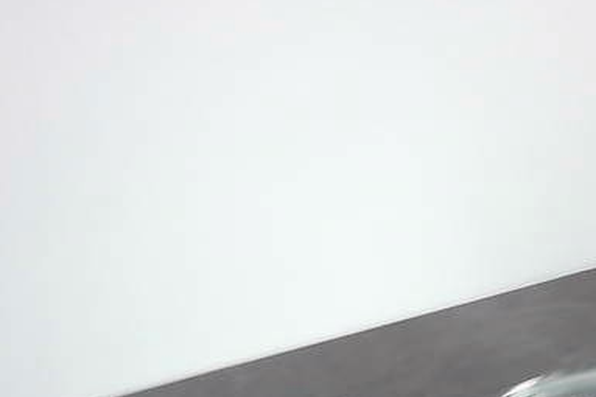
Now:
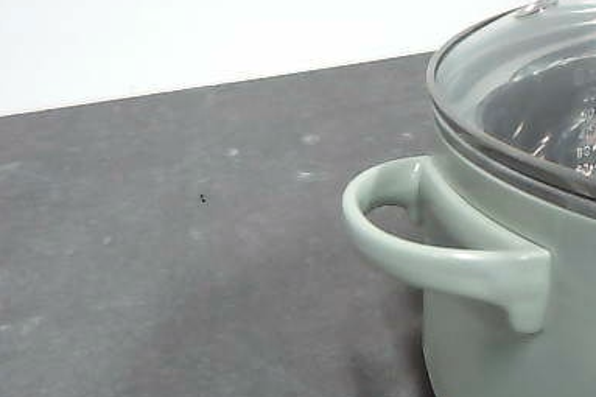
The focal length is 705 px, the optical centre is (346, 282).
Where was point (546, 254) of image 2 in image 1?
out of view
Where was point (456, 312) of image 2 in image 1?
out of view
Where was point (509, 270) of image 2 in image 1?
out of view
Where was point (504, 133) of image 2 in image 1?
out of view
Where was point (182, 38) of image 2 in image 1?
[210, 327]
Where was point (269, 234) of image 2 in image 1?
out of view
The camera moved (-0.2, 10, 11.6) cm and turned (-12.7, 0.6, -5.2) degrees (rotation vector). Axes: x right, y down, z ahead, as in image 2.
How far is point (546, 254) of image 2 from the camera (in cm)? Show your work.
Match in image 1: out of view, so can't triangulate
Depth ≈ 18.0 cm
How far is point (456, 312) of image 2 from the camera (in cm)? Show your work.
Match in image 1: out of view, so can't triangulate
Depth ≈ 23.2 cm
